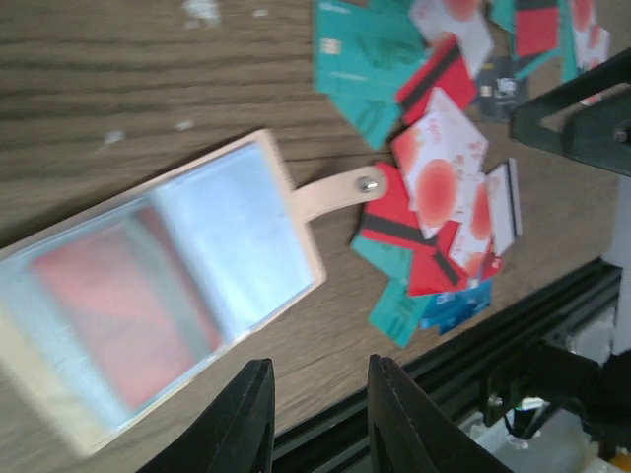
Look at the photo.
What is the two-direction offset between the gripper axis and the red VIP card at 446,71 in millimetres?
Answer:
97 mm right / 65 mm up
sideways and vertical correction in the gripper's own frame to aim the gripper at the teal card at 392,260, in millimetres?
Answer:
55 mm right / 66 mm down
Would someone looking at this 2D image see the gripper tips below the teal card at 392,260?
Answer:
yes
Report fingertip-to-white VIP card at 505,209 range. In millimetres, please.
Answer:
approx. 347 mm
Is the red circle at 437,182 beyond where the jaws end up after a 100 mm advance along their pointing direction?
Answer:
yes
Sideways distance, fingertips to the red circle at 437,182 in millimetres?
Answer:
92 mm right
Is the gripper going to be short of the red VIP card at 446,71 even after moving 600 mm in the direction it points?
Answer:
no
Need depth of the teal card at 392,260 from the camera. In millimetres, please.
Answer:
approx. 293 mm
